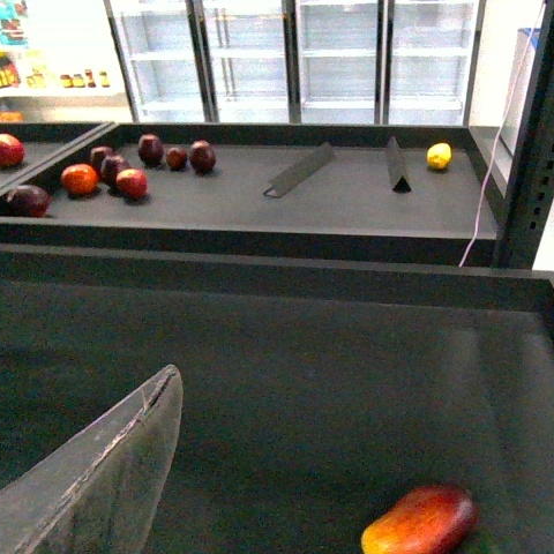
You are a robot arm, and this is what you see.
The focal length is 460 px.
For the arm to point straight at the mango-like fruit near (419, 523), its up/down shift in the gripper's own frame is 350 mm down.
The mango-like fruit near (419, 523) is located 404 mm from the end effector's fingertips.
